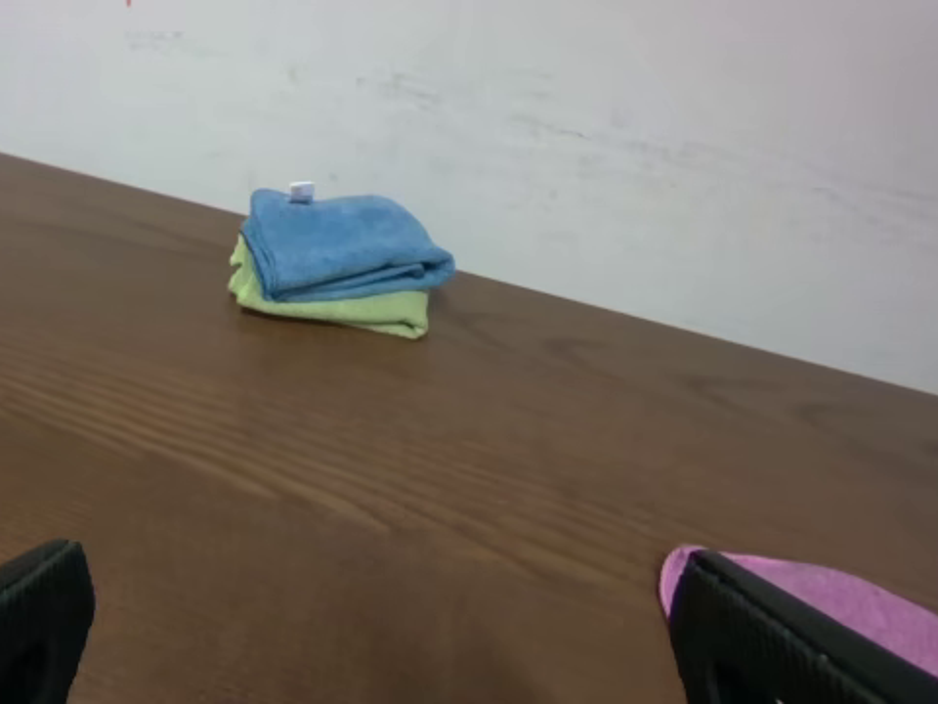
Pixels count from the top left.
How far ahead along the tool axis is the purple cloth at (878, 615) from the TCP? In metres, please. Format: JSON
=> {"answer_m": 0.167}
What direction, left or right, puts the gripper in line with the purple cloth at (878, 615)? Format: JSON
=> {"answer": "right"}
